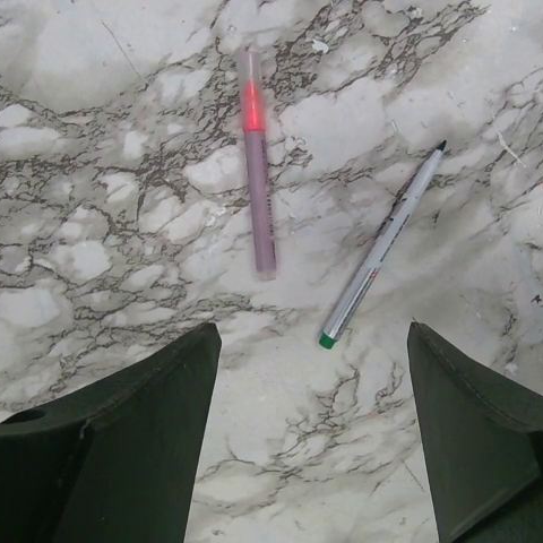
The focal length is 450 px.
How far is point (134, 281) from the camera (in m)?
0.251
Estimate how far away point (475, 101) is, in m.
0.247
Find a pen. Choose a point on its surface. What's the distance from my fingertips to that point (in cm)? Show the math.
Where the fingertips would meet: pixel (313, 333), depth ~ 14.9 cm
Pen: pixel (351, 299), depth ~ 25.8 cm
Ahead = object depth - fingertip depth = 25.8 - 14.9 = 10.9 cm
Right of the fingertips ~ 1.7 cm
Down from the fingertips ~ -0.6 cm
Straight-line distance = sqrt(ahead**2 + right**2 + down**2) = sqrt(10.9**2 + 1.7**2 + (-0.6)**2) = 11.0 cm
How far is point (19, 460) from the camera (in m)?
0.054
